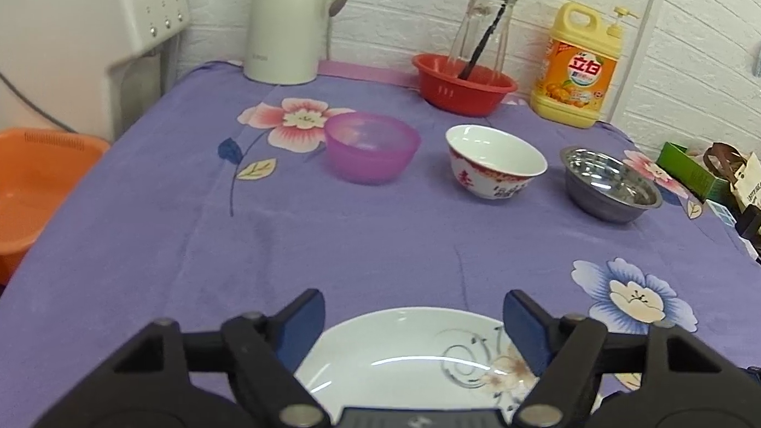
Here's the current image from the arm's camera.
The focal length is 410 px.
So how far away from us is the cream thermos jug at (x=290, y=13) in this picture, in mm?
550 millimeters
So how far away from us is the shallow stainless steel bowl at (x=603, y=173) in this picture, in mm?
505 millimeters
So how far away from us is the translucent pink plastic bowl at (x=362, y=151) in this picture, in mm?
373 millimeters
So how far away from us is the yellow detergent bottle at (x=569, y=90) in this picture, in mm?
724 millimeters
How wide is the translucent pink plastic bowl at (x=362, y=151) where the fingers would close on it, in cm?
8.6 centimeters
